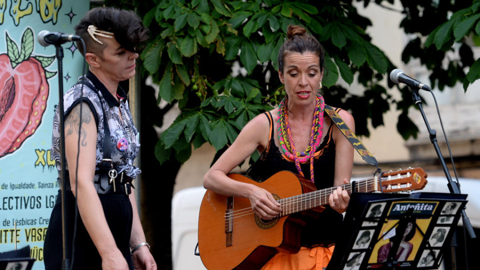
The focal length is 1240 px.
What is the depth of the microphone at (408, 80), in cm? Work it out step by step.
Edge pixels: (393, 69), (429, 91)
Physical span parallel to the image plane ≈ 23.9 cm
Apparent span = sqrt((429 - 393)^2 + (91 - 69)^2) = 42 px
Depth = focal length * physical span / apparent span = 1240 * 23.9 / 42 = 705.6 cm
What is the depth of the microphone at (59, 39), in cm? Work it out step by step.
Edge pixels: (38, 34), (79, 40)
Physical span parallel to the image plane ≈ 18.3 cm
Apparent span = sqrt((79 - 38)^2 + (40 - 34)^2) = 41 px
Depth = focal length * physical span / apparent span = 1240 * 18.3 / 41 = 553.5 cm
